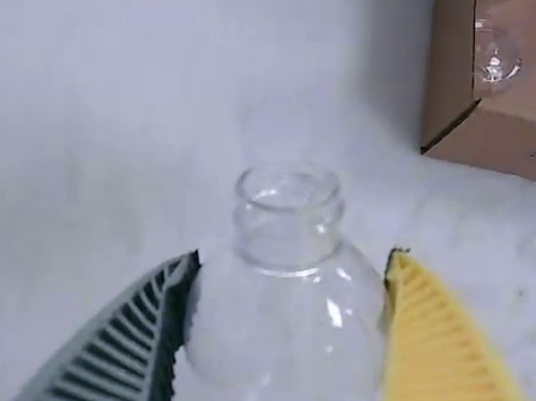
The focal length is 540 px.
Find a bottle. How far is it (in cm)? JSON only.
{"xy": [285, 322], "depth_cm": 10.7}
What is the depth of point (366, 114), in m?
0.249
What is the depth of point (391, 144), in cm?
24.5
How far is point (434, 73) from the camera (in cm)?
24.7
